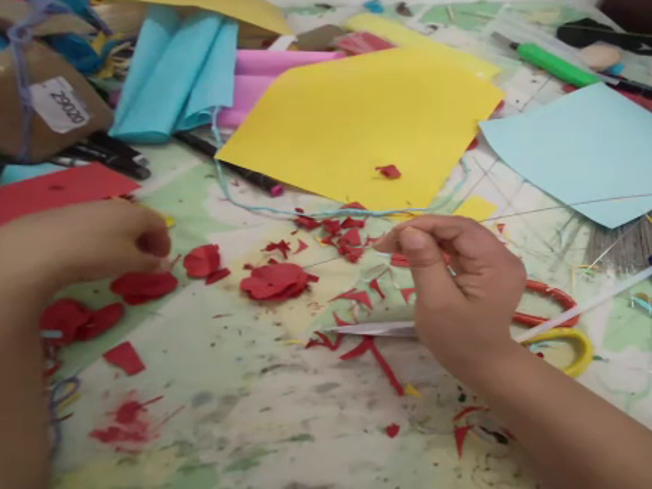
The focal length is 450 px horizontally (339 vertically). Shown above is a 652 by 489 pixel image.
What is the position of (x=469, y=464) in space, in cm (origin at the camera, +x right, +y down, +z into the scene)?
(9.5, 18.9, 28.9)

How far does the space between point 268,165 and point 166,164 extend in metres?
0.112

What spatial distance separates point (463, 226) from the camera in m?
0.221

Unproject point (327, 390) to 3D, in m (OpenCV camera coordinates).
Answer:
(0.004, 0.136, 0.330)

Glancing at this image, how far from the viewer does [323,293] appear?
376mm

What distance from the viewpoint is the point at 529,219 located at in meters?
0.406

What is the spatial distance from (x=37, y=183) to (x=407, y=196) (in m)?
0.330

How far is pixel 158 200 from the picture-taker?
46.1 cm

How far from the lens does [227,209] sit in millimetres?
444

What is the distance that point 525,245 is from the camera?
15.31 inches

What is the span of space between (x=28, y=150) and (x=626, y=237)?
22.03 inches

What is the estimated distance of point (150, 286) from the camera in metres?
0.395

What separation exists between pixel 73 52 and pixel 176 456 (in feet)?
1.674

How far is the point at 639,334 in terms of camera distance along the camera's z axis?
0.326 m

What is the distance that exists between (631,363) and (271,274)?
0.296 metres

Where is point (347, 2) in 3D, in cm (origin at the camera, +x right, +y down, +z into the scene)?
(3.6, -50.4, 68.7)

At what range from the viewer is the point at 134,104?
518 millimetres

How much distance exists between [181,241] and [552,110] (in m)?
0.454
